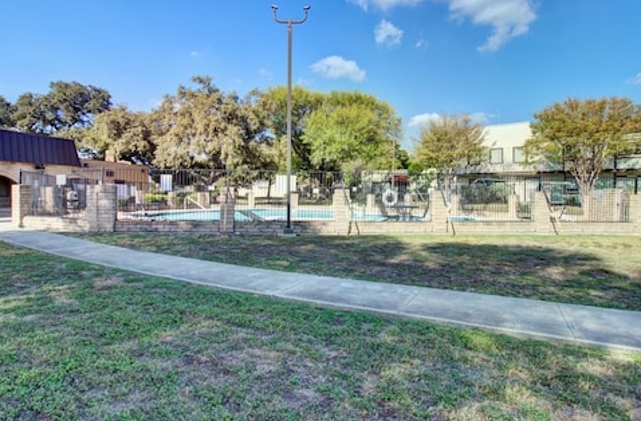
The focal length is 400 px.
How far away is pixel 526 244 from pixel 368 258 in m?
5.36

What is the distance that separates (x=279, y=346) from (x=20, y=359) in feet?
7.26

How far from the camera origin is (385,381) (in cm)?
321

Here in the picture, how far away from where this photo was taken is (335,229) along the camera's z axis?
43.8 feet

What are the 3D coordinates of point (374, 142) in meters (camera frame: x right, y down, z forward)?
(4.73, -5.99, 35.06)

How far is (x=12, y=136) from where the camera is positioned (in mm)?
22405

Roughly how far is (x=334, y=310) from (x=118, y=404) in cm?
275

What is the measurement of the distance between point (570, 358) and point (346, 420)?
2344 millimetres

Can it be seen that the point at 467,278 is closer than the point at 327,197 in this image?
Yes

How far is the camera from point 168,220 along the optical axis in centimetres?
1279

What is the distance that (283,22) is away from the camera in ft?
51.2

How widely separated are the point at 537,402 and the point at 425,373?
79 cm

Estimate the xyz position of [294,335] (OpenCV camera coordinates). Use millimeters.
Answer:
(-272, 1270, 4123)

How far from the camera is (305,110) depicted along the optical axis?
125ft

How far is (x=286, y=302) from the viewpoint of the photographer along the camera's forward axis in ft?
17.3

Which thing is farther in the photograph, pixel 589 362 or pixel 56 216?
pixel 56 216

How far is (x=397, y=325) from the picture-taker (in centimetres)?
451

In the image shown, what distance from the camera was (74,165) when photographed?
84.2 feet

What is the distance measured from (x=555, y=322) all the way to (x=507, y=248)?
20.5 feet

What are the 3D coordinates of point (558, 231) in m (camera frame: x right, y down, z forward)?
(8.38, 0.71, 14.49)

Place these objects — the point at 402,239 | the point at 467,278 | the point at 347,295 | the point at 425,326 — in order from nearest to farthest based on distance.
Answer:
the point at 425,326, the point at 347,295, the point at 467,278, the point at 402,239

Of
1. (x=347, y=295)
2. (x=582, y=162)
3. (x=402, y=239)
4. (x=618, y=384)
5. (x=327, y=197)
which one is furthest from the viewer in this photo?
(x=582, y=162)

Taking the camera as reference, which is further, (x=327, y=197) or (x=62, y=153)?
(x=62, y=153)
